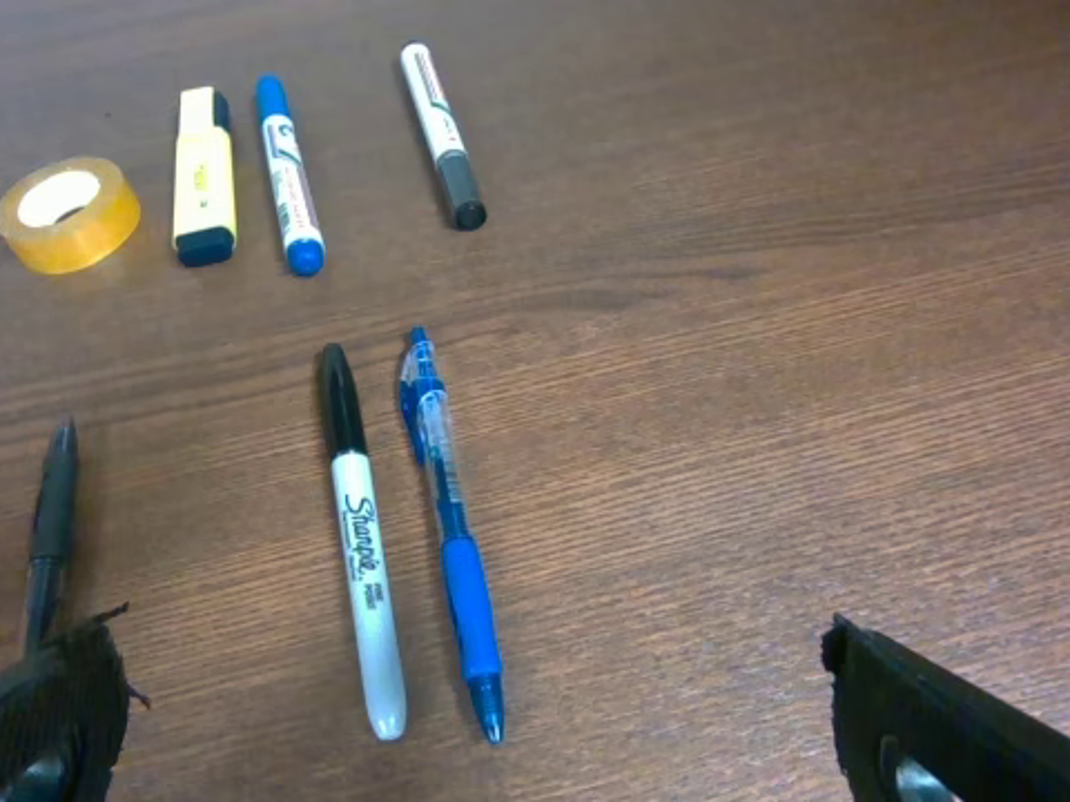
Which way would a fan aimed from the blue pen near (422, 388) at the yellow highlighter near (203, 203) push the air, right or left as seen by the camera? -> Left.
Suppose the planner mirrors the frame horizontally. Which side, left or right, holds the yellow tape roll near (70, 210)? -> Right.
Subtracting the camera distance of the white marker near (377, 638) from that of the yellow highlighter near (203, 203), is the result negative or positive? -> Positive.
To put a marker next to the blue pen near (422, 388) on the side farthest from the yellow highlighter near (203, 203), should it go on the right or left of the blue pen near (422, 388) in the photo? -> Right.
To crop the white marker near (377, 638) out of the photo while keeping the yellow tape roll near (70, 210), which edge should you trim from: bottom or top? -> Bottom.
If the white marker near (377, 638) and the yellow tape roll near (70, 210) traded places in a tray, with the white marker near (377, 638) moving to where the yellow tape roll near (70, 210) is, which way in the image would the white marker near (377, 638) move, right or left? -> Left.
